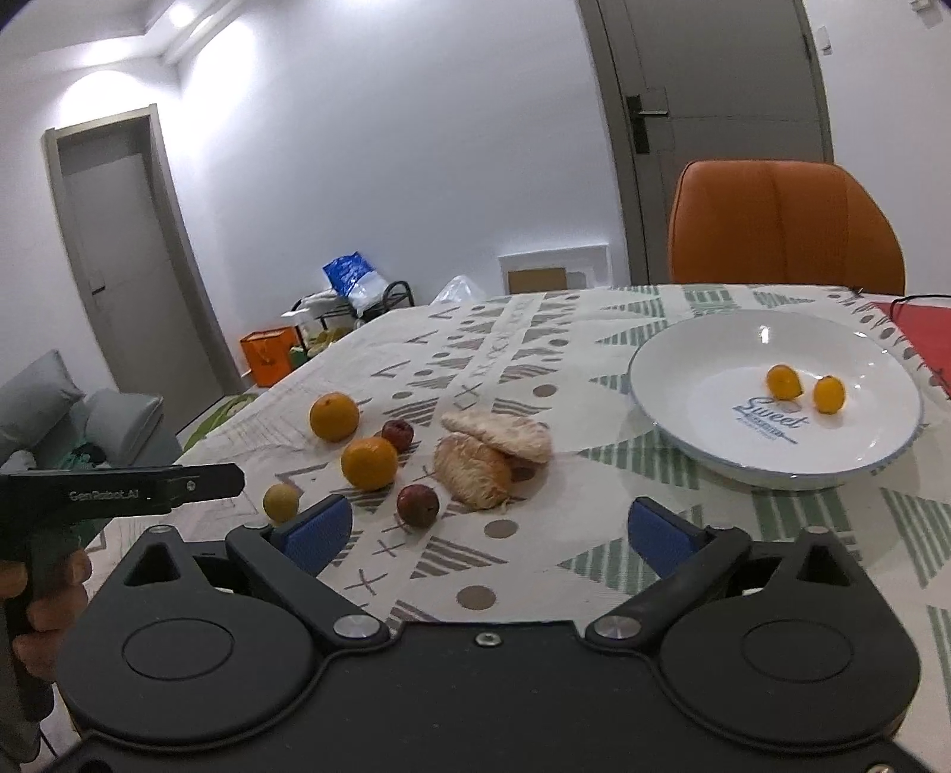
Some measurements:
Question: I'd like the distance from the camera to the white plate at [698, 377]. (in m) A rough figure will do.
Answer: 0.30 m

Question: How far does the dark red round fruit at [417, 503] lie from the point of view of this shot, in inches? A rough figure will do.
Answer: 10 in

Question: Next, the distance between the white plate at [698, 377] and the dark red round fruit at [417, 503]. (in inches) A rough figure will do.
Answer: 9 in

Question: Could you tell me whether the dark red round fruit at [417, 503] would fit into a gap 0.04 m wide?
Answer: Yes

